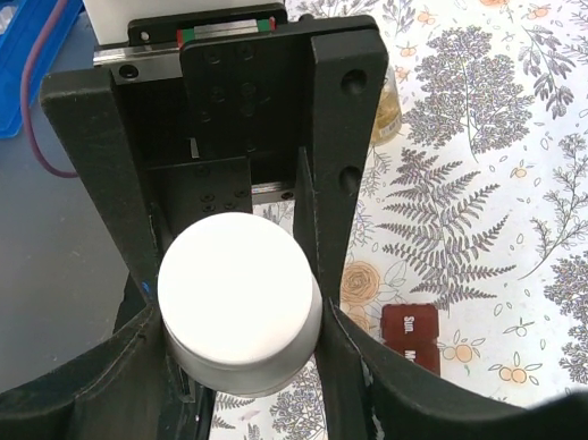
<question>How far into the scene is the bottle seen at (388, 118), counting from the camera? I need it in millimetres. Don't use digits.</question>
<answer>Three hundred ninety-four millimetres</answer>
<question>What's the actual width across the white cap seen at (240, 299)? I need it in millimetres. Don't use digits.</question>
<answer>Thirty-eight millimetres</answer>
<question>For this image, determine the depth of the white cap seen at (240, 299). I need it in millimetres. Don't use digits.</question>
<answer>One hundred nine millimetres</answer>
